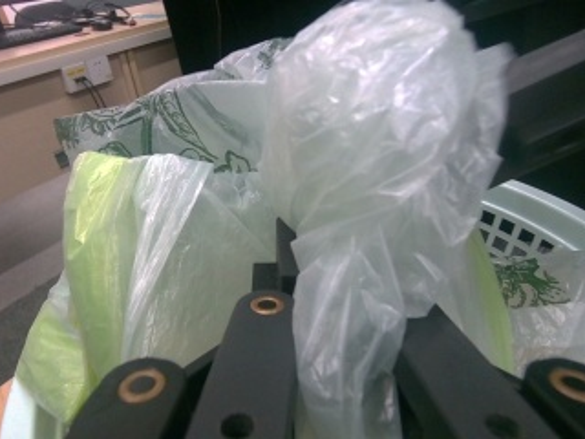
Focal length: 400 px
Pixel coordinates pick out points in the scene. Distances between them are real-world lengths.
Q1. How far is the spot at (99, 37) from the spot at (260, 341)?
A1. ~159.4 cm.

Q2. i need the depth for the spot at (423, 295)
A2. ~7.4 cm.

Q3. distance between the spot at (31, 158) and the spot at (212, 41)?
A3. ~73.5 cm.

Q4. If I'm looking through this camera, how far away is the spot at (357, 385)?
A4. ~6.8 cm.

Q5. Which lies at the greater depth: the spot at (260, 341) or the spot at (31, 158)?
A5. The spot at (31, 158).

